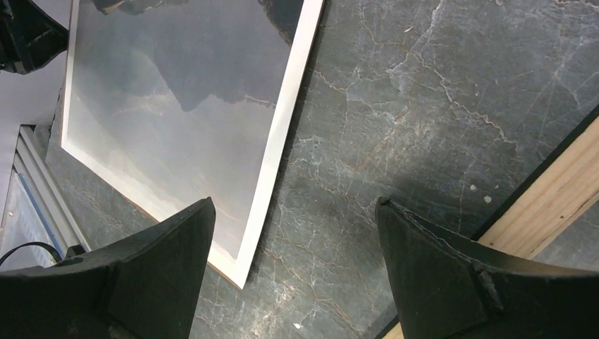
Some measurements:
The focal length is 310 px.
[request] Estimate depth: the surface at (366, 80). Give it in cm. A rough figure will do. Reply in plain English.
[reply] Roughly 16 cm.
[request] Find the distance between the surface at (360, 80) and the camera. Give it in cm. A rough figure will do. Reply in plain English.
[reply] The camera is 16 cm from the surface at (360, 80).
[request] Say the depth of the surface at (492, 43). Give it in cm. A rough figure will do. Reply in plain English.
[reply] Maybe 13 cm.
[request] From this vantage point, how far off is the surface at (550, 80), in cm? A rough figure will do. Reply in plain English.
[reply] Roughly 12 cm from the viewpoint.
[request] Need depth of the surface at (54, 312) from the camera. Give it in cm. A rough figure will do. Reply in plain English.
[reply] Estimated at 5 cm.
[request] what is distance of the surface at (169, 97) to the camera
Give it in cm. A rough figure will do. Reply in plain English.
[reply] It's 24 cm away.
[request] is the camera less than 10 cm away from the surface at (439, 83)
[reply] nope
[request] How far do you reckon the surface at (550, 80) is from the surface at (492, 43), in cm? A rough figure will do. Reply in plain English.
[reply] Roughly 3 cm in a straight line.
